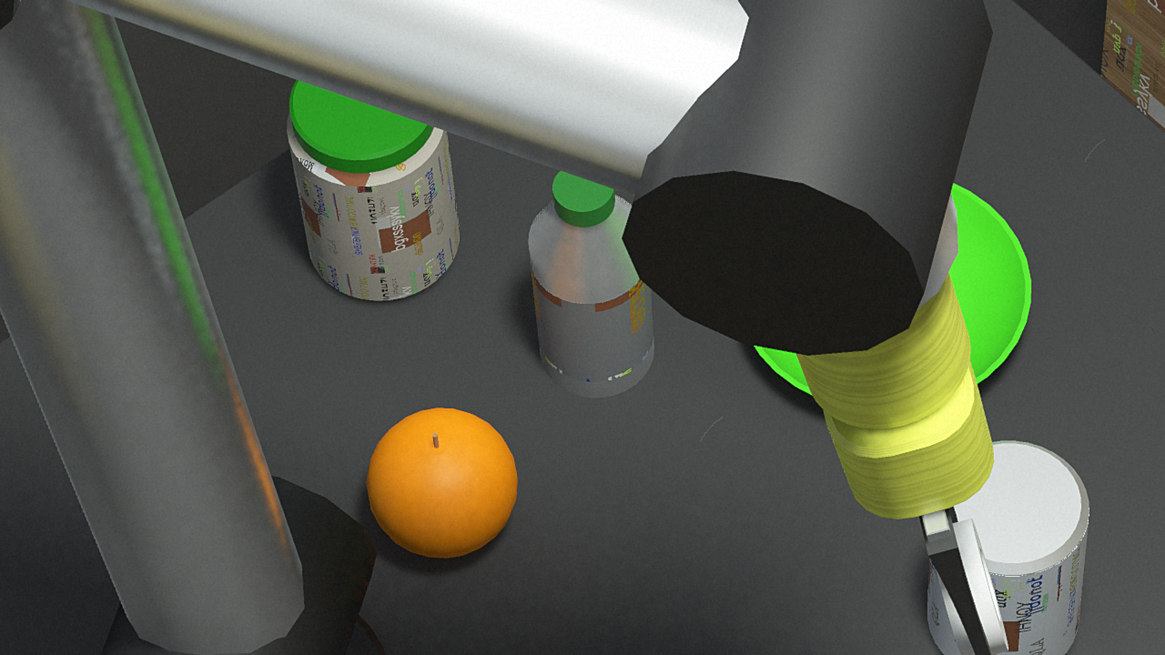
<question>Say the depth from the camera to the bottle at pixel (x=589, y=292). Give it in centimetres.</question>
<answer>Seen from the camera, the bottle at pixel (x=589, y=292) lies at a depth of 205 centimetres.</answer>
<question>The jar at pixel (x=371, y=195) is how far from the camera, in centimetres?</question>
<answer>The distance between the lens and the jar at pixel (x=371, y=195) is 209 centimetres.</answer>
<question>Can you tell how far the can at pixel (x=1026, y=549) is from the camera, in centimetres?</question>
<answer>Looking through the camera, the can at pixel (x=1026, y=549) is about 194 centimetres away.</answer>
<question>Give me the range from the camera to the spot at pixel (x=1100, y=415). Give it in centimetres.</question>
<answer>The camera sees the spot at pixel (x=1100, y=415) at a depth of 211 centimetres.</answer>
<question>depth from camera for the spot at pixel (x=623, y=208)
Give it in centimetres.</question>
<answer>From the lens, the spot at pixel (x=623, y=208) is about 205 centimetres away.</answer>
